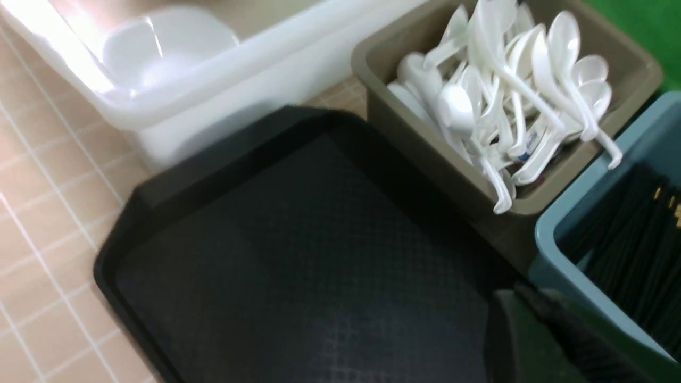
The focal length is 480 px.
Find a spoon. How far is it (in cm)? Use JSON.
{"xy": [455, 108], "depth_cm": 42.9}
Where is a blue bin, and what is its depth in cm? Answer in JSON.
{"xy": [658, 136], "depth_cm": 55.4}
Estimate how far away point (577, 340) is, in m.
0.09
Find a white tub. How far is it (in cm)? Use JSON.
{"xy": [296, 72], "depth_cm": 45.7}
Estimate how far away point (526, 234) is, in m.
0.51
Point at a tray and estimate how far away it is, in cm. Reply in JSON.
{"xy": [296, 269], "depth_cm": 43.7}
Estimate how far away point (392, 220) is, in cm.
47.9
